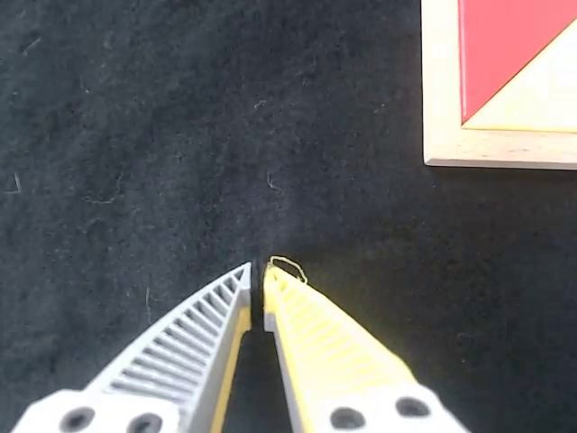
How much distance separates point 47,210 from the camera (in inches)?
5.35

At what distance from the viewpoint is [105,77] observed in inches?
5.58

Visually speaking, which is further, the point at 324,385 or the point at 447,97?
the point at 447,97

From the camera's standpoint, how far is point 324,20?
0.143 metres

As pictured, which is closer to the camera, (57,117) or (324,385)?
(324,385)

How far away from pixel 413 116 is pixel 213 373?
0.336 ft

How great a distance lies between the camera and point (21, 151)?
5.45 inches

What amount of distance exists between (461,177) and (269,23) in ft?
0.275

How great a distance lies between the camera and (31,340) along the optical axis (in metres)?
0.132

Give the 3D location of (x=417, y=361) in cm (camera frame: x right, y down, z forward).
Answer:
(4.4, 4.8, 13.0)

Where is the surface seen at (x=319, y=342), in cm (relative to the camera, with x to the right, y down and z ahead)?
(0.9, 3.0, 9.4)

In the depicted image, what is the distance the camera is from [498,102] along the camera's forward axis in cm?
13.5

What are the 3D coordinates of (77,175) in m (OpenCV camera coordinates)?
(-0.067, -0.012, 0.137)

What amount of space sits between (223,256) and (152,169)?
3.8 centimetres

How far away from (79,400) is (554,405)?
13.7 cm

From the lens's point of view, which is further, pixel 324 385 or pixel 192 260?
pixel 192 260

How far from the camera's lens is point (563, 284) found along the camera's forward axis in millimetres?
132

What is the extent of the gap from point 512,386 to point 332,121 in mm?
102

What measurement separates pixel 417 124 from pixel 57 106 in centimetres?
12.3

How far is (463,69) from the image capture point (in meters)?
0.135

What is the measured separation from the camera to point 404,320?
0.132 m
